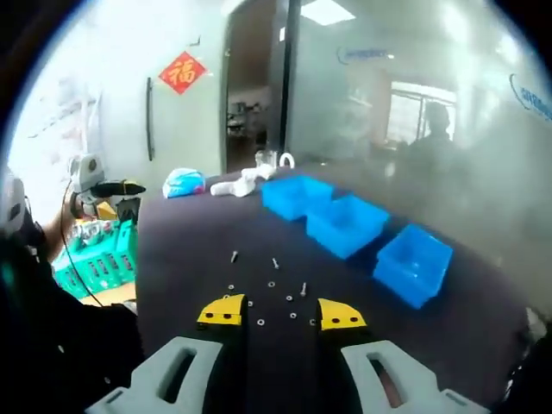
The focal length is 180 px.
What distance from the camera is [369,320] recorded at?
203 millimetres

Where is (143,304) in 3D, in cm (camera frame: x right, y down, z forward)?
(-21.5, 13.8, 18.7)

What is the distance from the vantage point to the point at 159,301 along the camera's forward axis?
7.90 inches

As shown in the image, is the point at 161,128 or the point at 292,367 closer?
the point at 292,367

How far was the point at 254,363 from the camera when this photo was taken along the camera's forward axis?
0.151 metres

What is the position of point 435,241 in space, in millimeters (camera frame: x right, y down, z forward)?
(305, 59, 281)

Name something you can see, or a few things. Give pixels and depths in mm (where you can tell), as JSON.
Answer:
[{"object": "bins", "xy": [354, 231]}, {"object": "loose hardware", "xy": [271, 284], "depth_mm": 261}]

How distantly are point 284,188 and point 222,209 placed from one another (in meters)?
0.176

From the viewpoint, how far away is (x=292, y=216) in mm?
415

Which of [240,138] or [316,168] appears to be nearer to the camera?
[316,168]

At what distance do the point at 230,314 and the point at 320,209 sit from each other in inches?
12.78

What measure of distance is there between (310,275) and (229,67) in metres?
1.794

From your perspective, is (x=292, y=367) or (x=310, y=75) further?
(x=310, y=75)

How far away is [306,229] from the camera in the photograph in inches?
14.91

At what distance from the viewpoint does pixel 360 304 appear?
228 mm

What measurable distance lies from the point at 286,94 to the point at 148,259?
0.858m

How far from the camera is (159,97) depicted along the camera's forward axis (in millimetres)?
1054

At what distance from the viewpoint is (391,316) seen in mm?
202
